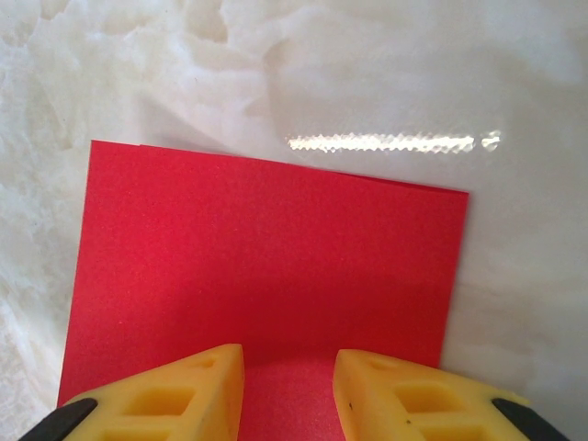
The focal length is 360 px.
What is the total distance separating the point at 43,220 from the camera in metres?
0.163

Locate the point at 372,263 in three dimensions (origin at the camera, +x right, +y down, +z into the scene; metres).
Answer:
(0.017, 0.008, 0.078)

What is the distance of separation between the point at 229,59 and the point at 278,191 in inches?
1.33

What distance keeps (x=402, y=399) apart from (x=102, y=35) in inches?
5.00

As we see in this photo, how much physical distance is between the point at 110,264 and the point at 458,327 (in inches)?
3.60

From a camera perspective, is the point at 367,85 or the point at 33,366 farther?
the point at 33,366

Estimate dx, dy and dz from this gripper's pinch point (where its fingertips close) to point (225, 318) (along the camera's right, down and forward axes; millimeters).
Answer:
(-19, -10, 3)

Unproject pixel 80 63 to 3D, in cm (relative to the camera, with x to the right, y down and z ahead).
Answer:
(-7.0, -5.3, 11.8)

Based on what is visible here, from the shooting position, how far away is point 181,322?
100mm

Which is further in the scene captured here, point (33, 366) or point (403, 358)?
point (33, 366)

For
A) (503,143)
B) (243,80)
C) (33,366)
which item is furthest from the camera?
(33,366)

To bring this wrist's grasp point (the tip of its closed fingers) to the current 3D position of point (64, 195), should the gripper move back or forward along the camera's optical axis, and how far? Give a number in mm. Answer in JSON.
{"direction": "forward", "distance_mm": 53}

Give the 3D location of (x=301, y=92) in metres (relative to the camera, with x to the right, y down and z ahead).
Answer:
(0.002, -0.028, 0.078)

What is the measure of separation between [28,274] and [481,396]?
21.7 centimetres

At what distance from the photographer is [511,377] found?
69mm

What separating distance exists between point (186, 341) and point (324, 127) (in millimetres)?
69

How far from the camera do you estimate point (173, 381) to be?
2.77 inches

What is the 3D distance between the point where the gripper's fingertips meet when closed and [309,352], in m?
0.006

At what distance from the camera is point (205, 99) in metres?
0.093

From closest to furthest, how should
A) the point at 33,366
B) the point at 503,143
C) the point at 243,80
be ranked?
the point at 503,143 → the point at 243,80 → the point at 33,366

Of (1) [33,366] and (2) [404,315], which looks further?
(1) [33,366]

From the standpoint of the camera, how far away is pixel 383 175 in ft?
0.239

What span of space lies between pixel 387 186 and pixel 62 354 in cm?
20.5

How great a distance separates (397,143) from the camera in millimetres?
70

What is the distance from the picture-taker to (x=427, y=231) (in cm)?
7.1

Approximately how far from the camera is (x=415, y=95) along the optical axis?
6.6 centimetres

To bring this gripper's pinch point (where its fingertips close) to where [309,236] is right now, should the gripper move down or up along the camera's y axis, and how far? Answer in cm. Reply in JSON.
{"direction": "up", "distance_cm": 3.3}
